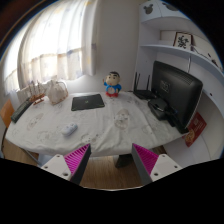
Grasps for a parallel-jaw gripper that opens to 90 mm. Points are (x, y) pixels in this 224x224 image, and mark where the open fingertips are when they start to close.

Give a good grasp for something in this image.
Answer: [[62, 127], [73, 133]]

